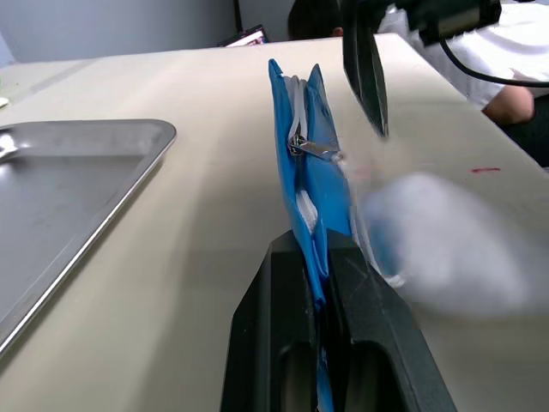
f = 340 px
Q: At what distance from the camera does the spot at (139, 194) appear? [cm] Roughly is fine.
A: The depth of the spot at (139, 194) is 25 cm.
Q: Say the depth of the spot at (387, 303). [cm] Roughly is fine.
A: Looking through the camera, the spot at (387, 303) is about 6 cm away.
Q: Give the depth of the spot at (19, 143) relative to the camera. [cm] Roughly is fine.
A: The estimated depth of the spot at (19, 143) from the camera is 33 cm.
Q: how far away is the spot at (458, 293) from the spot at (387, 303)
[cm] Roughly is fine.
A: In the real scene, the spot at (387, 303) and the spot at (458, 293) are separated by 11 cm, point to point.
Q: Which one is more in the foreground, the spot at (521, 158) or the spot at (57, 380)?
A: In the depth comparison of the spot at (521, 158) and the spot at (57, 380), the closer one is the spot at (57, 380).
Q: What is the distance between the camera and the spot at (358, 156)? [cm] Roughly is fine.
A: The distance between the lens and the spot at (358, 156) is 27 cm.
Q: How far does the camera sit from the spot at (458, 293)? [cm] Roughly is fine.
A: The range from the camera to the spot at (458, 293) is 15 cm.
